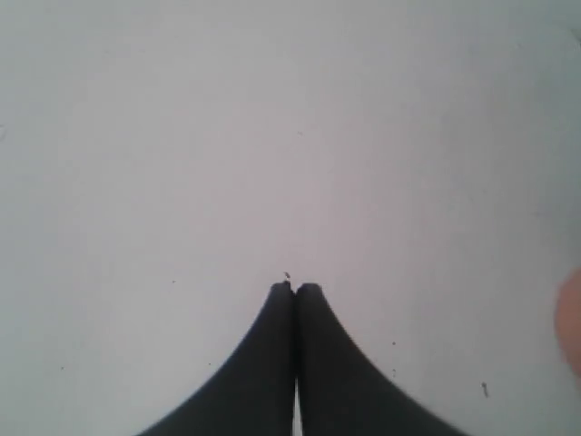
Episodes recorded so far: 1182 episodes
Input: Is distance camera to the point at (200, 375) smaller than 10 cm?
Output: nope
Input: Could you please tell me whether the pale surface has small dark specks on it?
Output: Yes, it does.
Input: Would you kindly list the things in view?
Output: Dark gripper jaws, a speckled pale surface, and a blurry pinkish object.
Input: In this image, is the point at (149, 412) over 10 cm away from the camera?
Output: yep
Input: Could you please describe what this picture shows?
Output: The picture shows a dark, pointed gripper over a plain pale surface with a few dark specks, with a blurry pinkish shape at the right edge.
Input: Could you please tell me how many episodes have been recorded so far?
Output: So far, 1182 episodes have been recorded.
